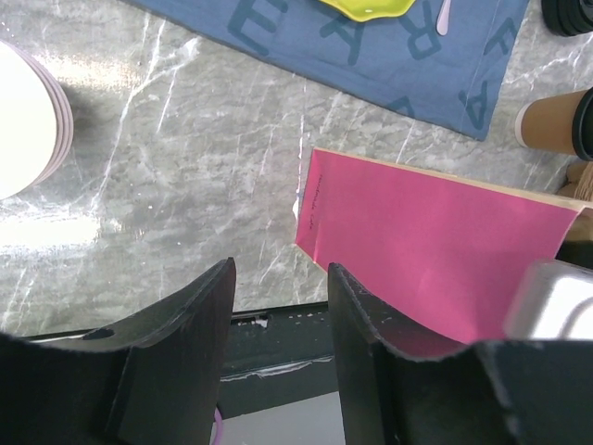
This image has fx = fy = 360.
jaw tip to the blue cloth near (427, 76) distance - 366 millimetres.
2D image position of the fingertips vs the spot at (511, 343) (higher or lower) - Higher.
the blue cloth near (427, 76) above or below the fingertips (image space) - Above.
